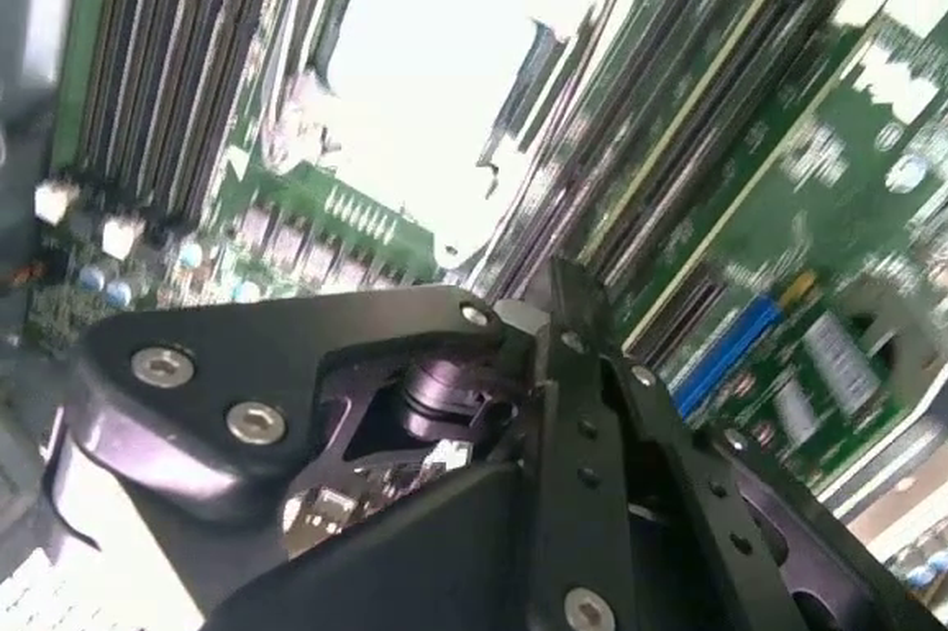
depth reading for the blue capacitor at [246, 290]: 8.1 in.
